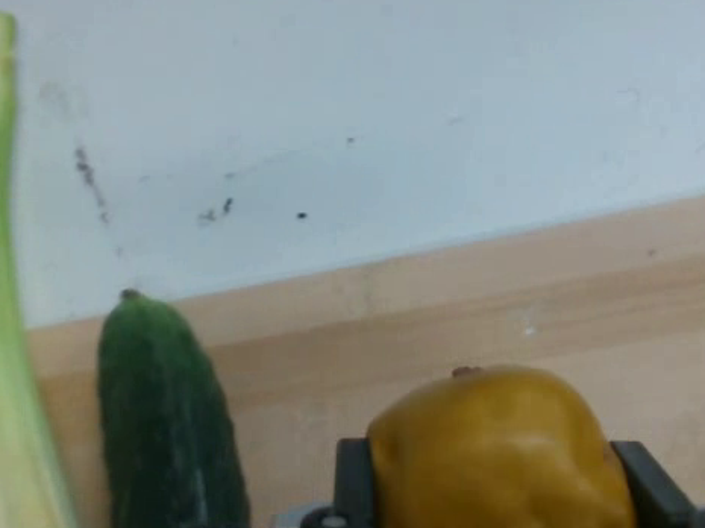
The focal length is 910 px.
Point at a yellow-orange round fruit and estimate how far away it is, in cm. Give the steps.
Position in the image: (508, 486)
Edge pixels: (381, 514), (628, 489)
Size in pixels = √((628 − 381)² + (514 − 489)²) = 248 px
Physical size ≈ 4.1 cm
Distance = focal length × physical size ÷ size in pixels = 910 × 4.1 ÷ 248 = 15.0 cm
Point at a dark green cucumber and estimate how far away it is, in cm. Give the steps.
Position in the image: (167, 425)
Edge pixels: (101, 447), (233, 429)
Size in pixels = √((233 − 101)² + (447 − 429)²) = 133 px
Physical size ≈ 4.0 cm
Distance = focal length × physical size ÷ size in pixels = 910 × 4.0 ÷ 133 = 27.4 cm
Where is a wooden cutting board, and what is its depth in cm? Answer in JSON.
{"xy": [670, 305], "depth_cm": 27.7}
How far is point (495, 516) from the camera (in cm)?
14.5
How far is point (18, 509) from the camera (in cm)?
27.5
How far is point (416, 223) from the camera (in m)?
0.327
